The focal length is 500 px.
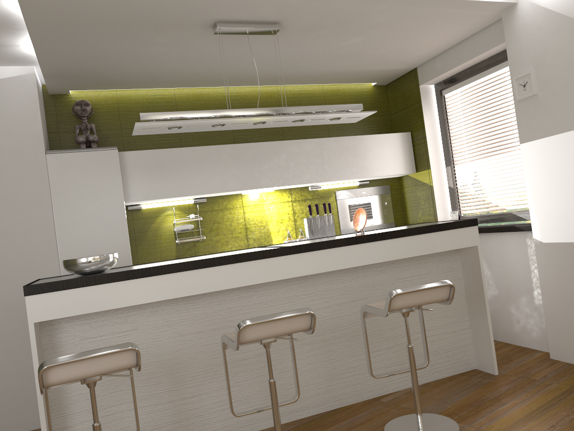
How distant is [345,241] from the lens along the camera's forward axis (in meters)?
3.21

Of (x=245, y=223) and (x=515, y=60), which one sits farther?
(x=245, y=223)

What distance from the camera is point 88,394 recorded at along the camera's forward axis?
2.82 metres

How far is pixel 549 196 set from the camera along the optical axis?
11.8 feet

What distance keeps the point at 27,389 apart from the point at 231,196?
2.33 m

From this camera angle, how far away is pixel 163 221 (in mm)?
4602

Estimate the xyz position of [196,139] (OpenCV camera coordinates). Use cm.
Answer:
(-87, -73, 476)

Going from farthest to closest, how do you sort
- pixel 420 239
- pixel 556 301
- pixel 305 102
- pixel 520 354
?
pixel 305 102, pixel 520 354, pixel 556 301, pixel 420 239

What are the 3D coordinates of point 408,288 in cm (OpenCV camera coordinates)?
(64, 39, 262)

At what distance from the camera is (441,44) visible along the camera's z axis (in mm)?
4382

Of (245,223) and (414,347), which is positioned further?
(245,223)

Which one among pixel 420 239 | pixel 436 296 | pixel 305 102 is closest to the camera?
pixel 436 296

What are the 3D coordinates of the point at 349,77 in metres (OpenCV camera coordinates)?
(0.63, -1.40, 5.04)

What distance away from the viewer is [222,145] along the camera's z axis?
450 cm

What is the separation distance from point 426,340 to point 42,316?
2.20 meters

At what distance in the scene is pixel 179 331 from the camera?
302 cm

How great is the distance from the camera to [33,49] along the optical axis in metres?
3.57

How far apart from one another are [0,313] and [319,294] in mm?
2372

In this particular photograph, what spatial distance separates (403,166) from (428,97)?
2.42ft

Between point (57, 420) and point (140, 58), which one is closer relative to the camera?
point (57, 420)

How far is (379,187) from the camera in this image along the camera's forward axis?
541 cm

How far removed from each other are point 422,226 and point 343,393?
125 cm

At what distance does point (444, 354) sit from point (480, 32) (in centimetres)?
266
